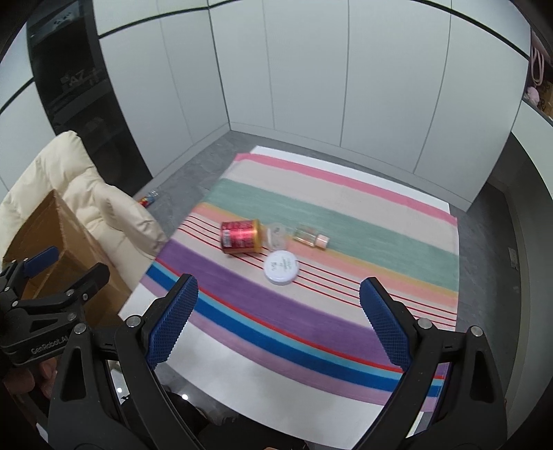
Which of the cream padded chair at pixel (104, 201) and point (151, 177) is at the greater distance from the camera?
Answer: Point (151, 177) sits farther back.
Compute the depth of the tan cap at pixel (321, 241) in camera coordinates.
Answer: Its depth is about 0.364 m.
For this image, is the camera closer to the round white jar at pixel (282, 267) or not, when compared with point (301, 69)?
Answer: yep
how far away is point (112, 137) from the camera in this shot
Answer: Approximately 0.828 m.
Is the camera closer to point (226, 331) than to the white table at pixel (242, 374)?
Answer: nope
